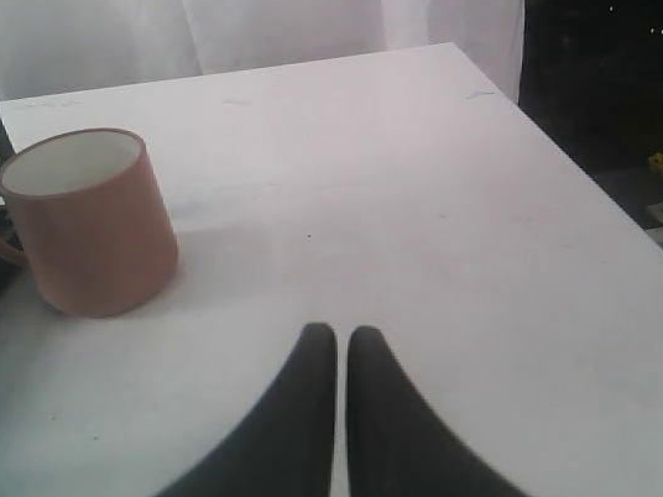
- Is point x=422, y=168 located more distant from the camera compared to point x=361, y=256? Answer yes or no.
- Yes.
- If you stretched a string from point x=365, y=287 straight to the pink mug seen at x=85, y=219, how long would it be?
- 178 mm.
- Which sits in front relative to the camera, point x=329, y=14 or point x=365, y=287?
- Point x=365, y=287.
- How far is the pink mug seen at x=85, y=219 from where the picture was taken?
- 359 mm.
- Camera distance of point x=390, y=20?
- 769 mm.
